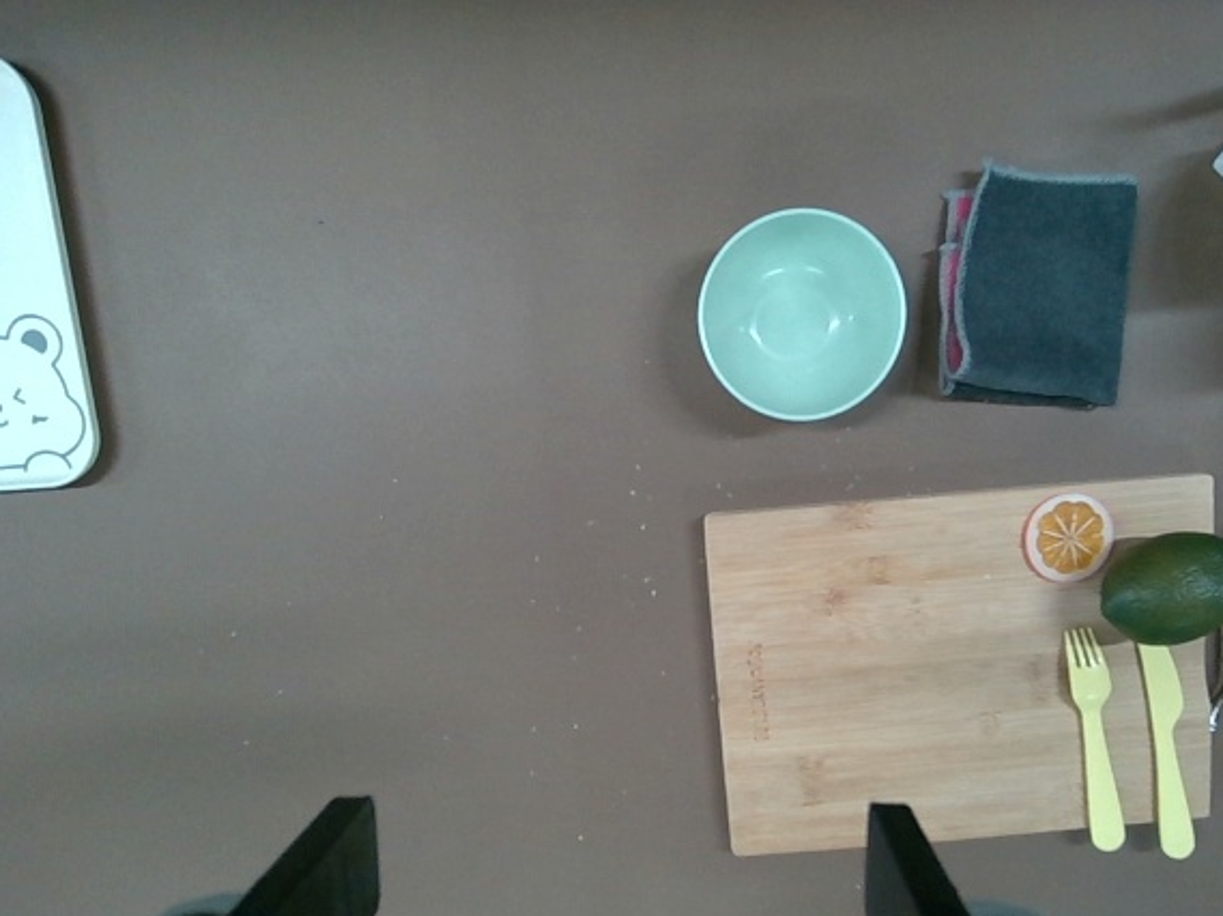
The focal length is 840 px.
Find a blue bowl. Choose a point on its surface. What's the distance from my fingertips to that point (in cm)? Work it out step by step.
Where the fingertips would meet: pixel (629, 822), depth ≈ 16.4 cm
Blue bowl: pixel (800, 299), depth ≈ 51.0 cm
Forward = object depth − fingertip depth = 51.0 − 16.4 = 34.6 cm
Right of the fingertips ≈ 8.2 cm
Down from the fingertips ≈ -19.4 cm
Total distance = √(forward² + right² + down²) = √(34.6² + 8.2² + (-19.4)²) = 40.5 cm
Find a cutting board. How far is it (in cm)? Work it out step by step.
Position in the image: (886, 633)
Opposite edges: (956, 495), (985, 836)
Size in pixels = √((985 − 956)² + (836 − 495)²) = 342 px
Actual size ≈ 23.6 cm
Depth = focal length × actual size / size in pixels = 840 × 23.6 / 342 = 58.0 cm
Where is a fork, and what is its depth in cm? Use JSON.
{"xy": [1088, 667], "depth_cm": 53.5}
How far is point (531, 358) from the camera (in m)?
0.53
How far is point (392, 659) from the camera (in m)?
0.56
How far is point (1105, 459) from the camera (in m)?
0.54
